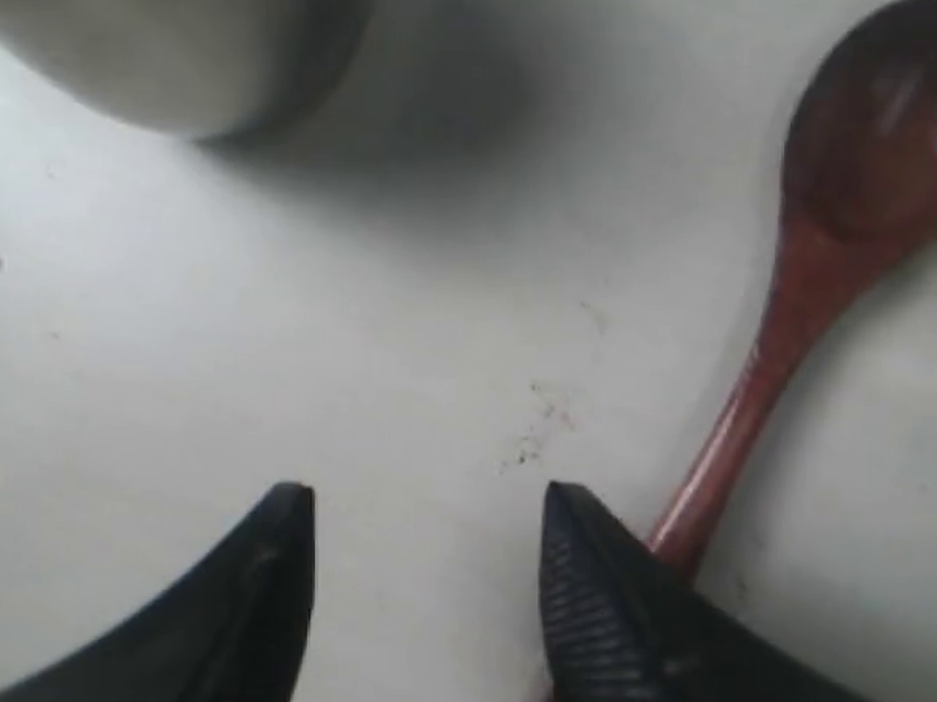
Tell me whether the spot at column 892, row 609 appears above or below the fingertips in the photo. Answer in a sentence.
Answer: The spot at column 892, row 609 appears below the fingertips in the photo.
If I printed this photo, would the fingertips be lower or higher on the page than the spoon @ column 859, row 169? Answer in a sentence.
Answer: The fingertips are lower in the photo.
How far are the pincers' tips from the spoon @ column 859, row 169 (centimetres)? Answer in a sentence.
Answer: Distance is 10.7 centimetres.
